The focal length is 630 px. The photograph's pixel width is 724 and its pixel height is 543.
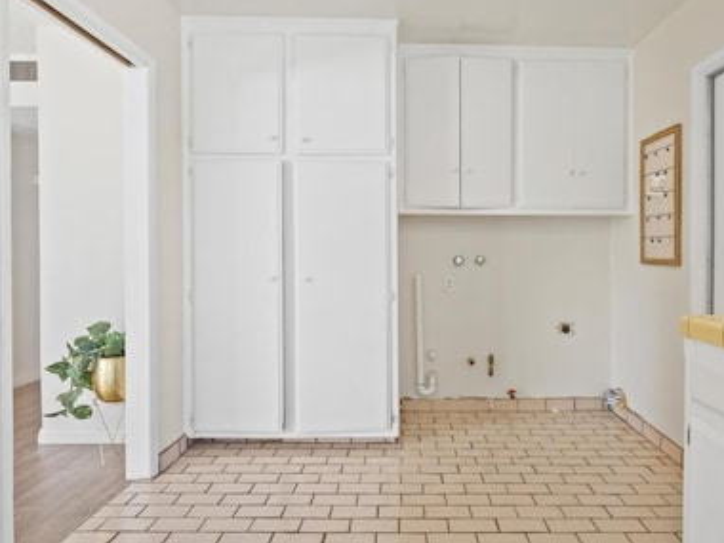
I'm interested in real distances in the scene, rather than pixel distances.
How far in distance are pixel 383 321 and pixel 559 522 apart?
1.46 m

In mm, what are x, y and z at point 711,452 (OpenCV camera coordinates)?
(953, 493, 1644)

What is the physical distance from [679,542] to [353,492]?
1379mm

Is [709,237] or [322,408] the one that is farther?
[322,408]

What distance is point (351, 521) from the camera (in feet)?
8.61

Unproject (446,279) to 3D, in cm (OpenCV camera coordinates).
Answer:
(60, 5, 432)

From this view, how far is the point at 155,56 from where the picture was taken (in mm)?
3227

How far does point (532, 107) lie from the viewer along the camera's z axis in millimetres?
3888

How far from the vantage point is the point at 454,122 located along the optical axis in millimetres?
3903

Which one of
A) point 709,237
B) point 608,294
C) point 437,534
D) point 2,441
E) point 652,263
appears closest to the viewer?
point 2,441

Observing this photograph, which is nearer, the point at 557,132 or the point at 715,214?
the point at 715,214

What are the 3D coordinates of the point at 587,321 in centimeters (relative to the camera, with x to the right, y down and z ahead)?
(157, 34, 425)

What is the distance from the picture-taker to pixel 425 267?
432cm

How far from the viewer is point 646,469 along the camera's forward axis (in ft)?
10.1

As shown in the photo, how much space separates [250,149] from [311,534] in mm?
2046

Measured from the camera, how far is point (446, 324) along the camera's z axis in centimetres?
432

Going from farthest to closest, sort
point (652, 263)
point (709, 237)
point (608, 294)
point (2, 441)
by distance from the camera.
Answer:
point (608, 294), point (652, 263), point (709, 237), point (2, 441)

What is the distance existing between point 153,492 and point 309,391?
3.09ft

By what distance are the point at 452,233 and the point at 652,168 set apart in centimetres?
137

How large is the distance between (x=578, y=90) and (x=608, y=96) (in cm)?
20

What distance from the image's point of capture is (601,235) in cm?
425

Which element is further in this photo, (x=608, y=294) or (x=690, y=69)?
(x=608, y=294)

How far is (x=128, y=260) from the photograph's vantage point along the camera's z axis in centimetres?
322
